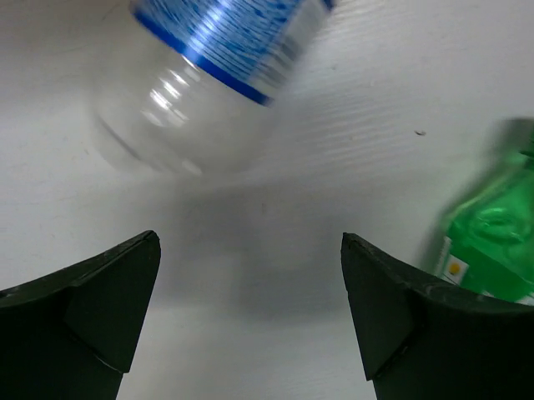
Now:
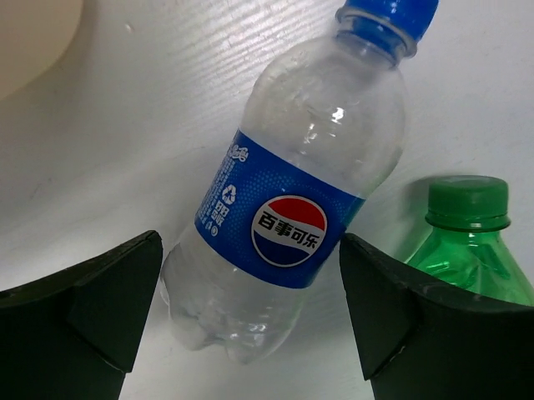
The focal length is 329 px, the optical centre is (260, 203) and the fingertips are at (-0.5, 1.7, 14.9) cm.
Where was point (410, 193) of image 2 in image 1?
[509, 131]
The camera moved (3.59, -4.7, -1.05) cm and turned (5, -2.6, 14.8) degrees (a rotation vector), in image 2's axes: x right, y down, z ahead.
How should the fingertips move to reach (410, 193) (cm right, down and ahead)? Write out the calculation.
In image 1: (509, 131)
Lens distortion: small
Without the rotation = (509, 131) rotated by (-5, 2.6, -14.8) degrees = (503, 95)
Shift in y = 95 − 193 = -98 px
Pixels from centre = 95 − 203 = -108 px
Depth = (focal length × move down − pixels from centre × move ahead) ÷ shift = (329 × (-4.7) − (-108) × (-1.05)) ÷ (-98) = (-1546.3 − 113.4) ÷ (-98) = -1659.7 ÷ (-98) = 16.9 cm
Right of the camera = (x − centre x) × depth ÷ focal length = (410 − 260) × 16.9 ÷ 329 = 7.7 cm
Down from the camera = (y − centre y) × depth ÷ focal length = (193 − 203) × 16.9 ÷ 329 = -0.5 cm
Offset = (right, down, depth) − fingertips = (7.7, -0.5, 16.9) − (-0.5, 1.7, 14.9) = (8.2, -2.2, 2.0) cm
Would the fingertips close on that exact spot? no
